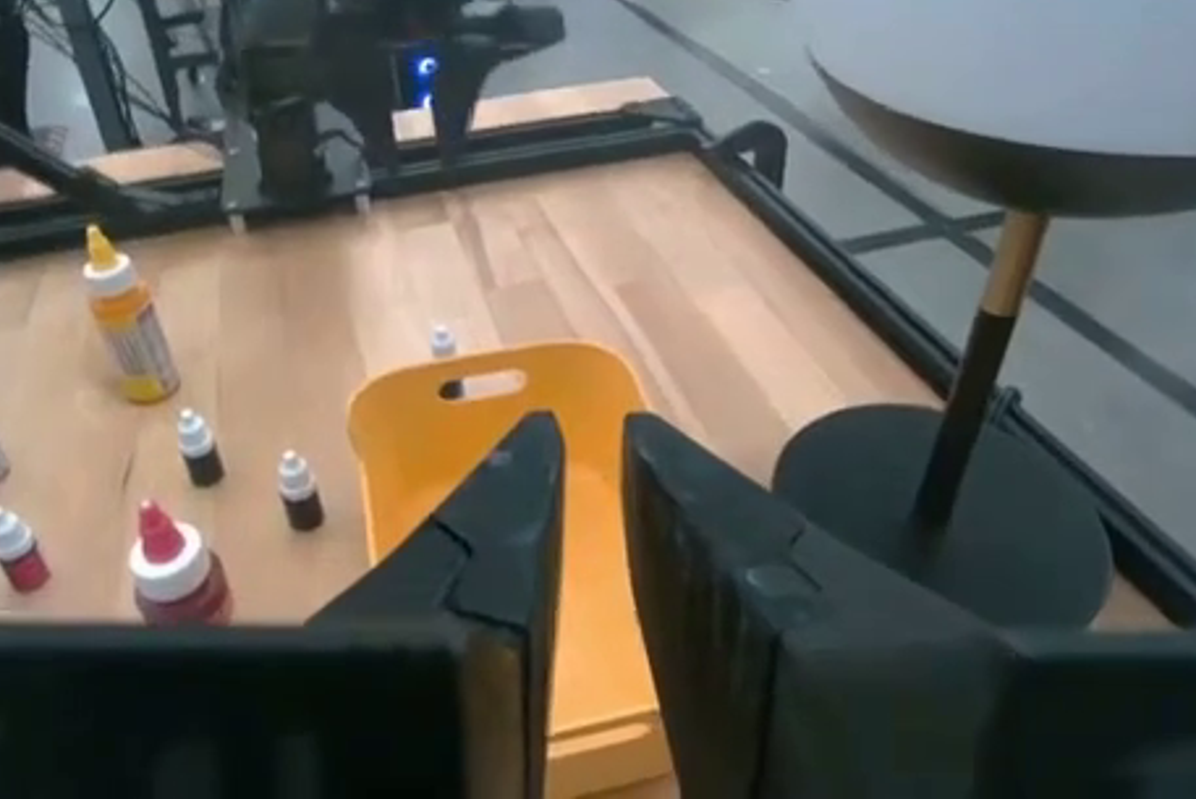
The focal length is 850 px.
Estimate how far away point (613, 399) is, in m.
0.44
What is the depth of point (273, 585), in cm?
42.5
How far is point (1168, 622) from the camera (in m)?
0.38
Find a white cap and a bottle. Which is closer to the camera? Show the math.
White cap: at (9, 533), depth ≈ 41.1 cm
Bottle: at (121, 297), depth ≈ 50.1 cm
Comparison: 41.1 < 50.1
Closer to the camera: white cap
